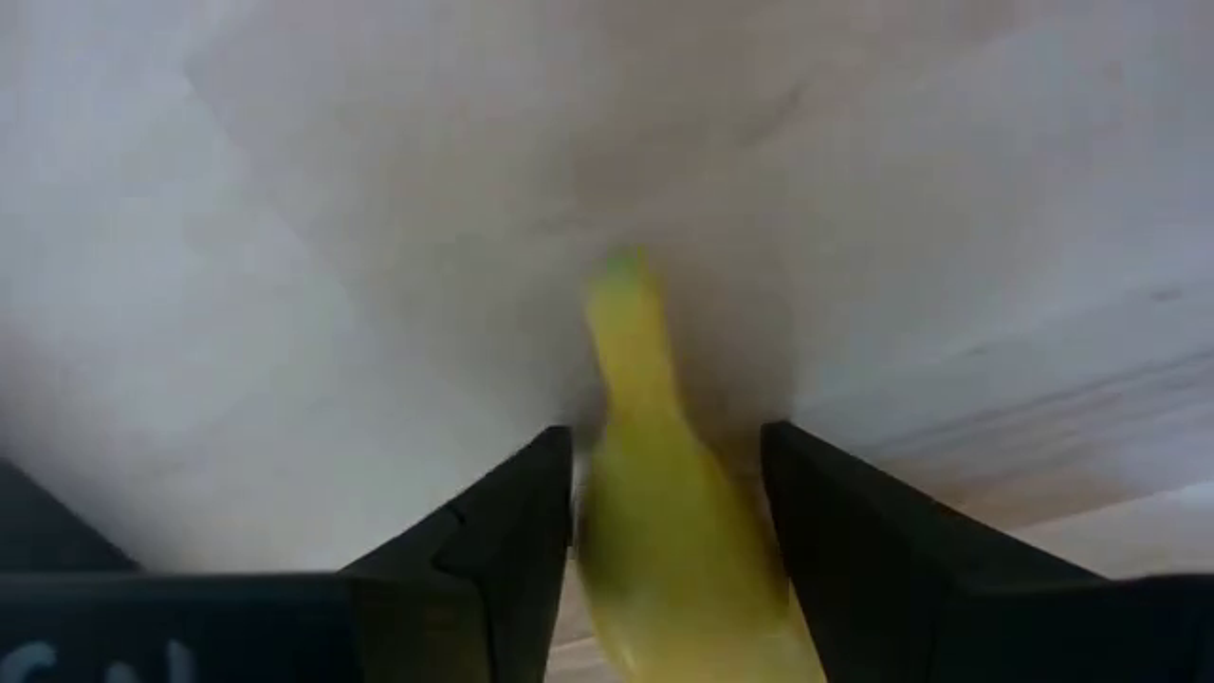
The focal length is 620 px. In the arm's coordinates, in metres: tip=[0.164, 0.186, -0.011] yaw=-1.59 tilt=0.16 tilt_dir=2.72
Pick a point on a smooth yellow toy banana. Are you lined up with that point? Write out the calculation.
Smooth yellow toy banana: pixel (689, 594)
Going straight down, the gripper lands at: (669, 455)
Offset right in the picture: about 0.003 m
Offset up in the picture: about -0.010 m
Picture right, in the arm's axes = (cos(yaw), sin(yaw)) = (cos(-1.59), sin(-1.59)) = (-0.019, -1.000)
Picture up, in the arm's axes = (-sin(yaw), cos(yaw)) = (1.000, -0.019)
Move = offset right * picture right + offset up * picture up = 0.003 * (-0.019, -1.000) + (-0.010) * (1.000, -0.019) = (-0.010, -0.003) m
New position = tip + move = (0.164, 0.186) + (-0.010, -0.003) = (0.154, 0.183) m
Distance to move = sqrt((-0.010)^2 + (-0.003)^2) = 0.010 m
Lined up (within 0.02 m)? 0.010 < 0.02, so yes
